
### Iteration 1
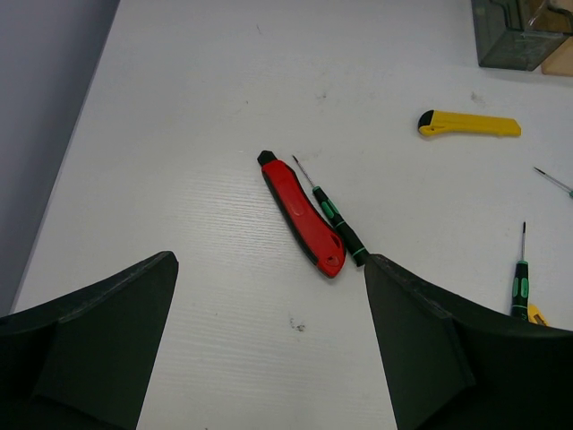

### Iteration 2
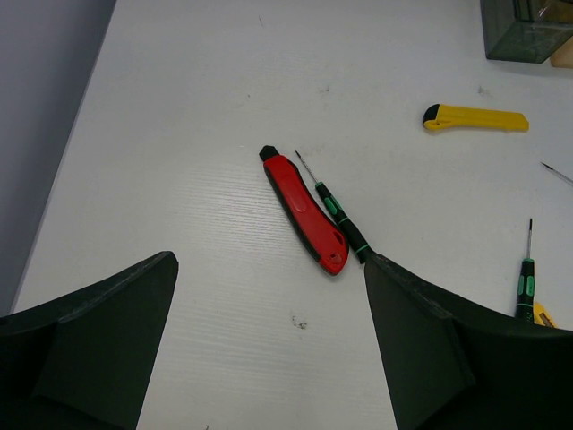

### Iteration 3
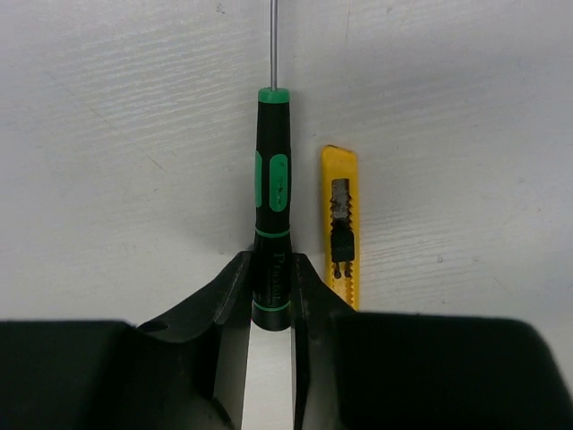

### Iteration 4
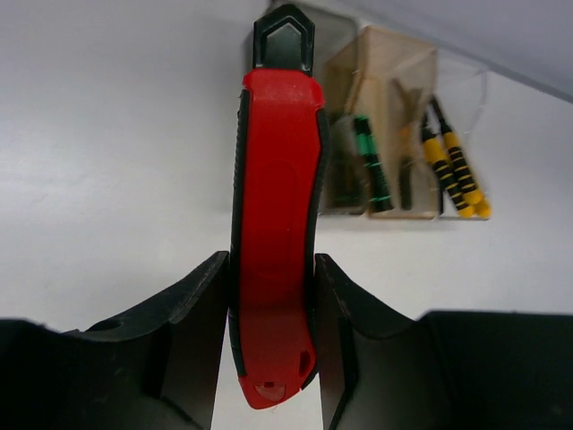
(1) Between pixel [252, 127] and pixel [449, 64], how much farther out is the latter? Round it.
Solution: 32 cm
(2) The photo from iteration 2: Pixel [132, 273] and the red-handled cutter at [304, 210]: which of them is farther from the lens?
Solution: The red-handled cutter at [304, 210]
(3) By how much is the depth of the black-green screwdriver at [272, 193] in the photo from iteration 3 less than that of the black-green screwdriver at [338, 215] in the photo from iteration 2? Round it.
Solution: 23 cm
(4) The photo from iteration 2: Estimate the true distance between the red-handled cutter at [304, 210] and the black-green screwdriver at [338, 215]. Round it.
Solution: 4 cm
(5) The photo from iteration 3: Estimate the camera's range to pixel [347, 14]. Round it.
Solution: 11 cm
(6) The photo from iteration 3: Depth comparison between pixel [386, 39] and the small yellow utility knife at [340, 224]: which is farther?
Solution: The small yellow utility knife at [340, 224]
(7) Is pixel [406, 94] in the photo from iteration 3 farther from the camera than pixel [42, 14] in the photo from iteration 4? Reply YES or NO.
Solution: NO
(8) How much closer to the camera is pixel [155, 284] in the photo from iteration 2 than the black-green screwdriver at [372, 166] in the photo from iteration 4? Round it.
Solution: 22 cm
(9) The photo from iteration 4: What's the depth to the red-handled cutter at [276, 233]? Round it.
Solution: 12 cm
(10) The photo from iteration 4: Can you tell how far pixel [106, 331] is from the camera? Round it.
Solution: 6 cm
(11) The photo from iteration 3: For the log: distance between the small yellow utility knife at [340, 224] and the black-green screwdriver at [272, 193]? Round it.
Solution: 3 cm
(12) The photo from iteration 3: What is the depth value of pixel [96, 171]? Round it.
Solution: 13 cm
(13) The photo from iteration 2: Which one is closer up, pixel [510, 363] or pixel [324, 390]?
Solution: Pixel [510, 363]
